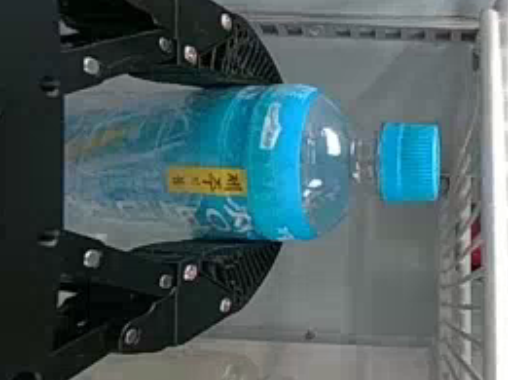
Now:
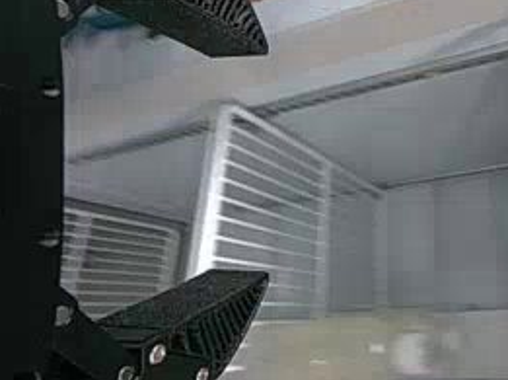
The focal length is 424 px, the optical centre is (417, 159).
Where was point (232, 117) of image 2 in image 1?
out of view
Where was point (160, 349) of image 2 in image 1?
on the gripper
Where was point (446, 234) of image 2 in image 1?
[291, 241]
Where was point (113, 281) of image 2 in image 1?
out of view
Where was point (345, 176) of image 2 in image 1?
hidden
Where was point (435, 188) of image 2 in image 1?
hidden
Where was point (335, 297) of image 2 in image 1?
hidden
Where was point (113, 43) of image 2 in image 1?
out of view
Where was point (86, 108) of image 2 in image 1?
out of view
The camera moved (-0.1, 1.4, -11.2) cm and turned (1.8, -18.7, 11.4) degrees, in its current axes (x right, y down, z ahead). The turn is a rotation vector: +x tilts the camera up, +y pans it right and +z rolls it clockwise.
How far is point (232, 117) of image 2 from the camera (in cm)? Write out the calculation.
In image 1: out of view, so can't triangulate
Depth by eye: about 39.2 cm
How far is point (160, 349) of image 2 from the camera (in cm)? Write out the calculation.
In image 1: it moves with the camera, so can't triangulate
Depth by eye: about 10.8 cm
